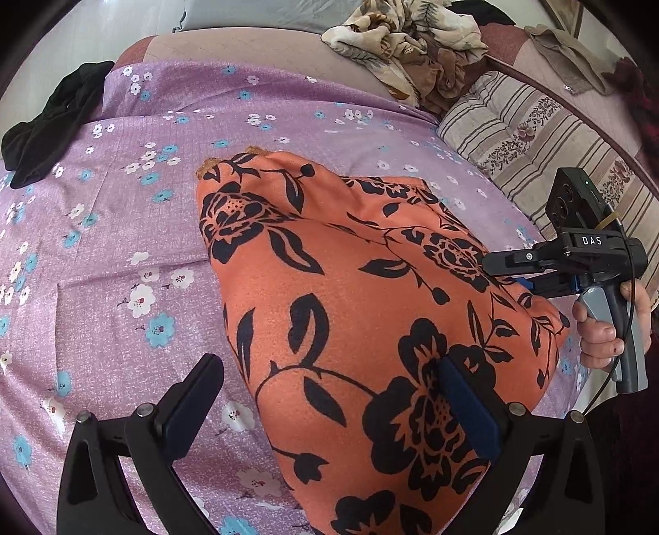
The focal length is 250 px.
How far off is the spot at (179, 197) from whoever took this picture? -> It's roughly 21 cm from the lens.
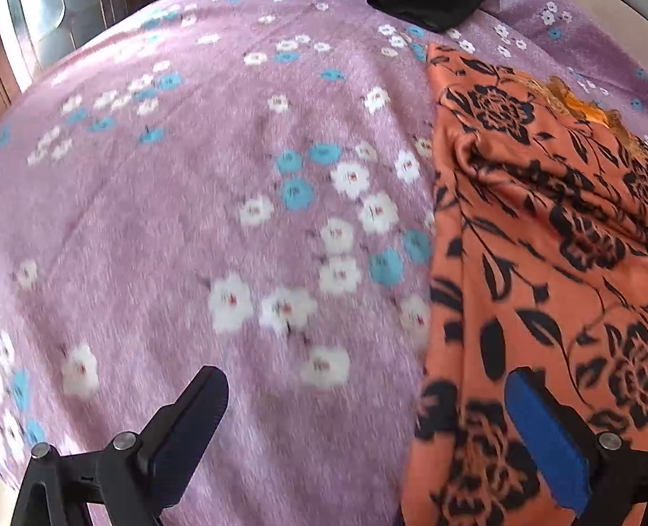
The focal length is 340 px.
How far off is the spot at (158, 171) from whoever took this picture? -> It's roughly 18 cm from the lens.
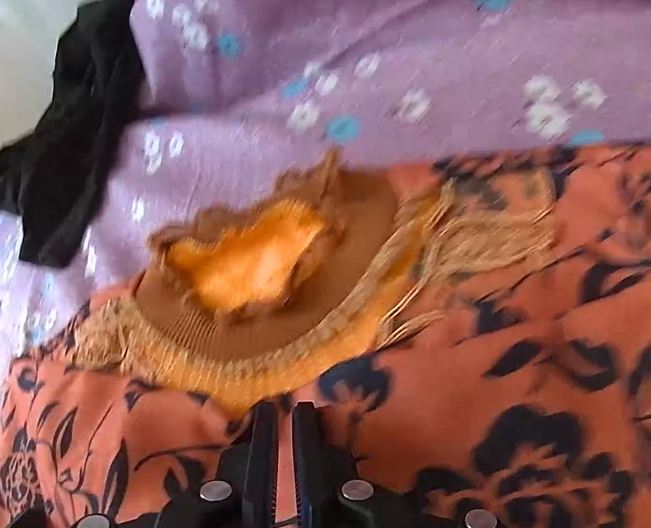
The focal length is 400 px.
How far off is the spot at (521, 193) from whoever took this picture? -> It's roughly 16 cm from the lens.
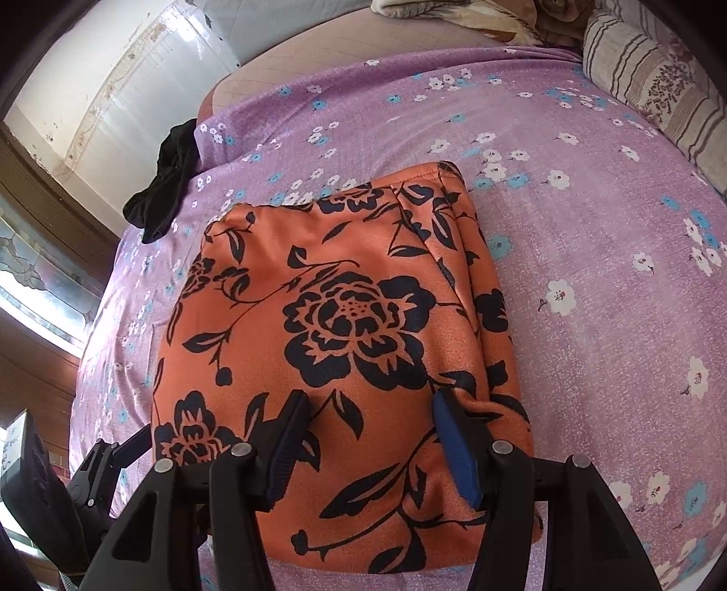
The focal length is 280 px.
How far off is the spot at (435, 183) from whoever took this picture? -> It's roughly 18 cm from the lens.
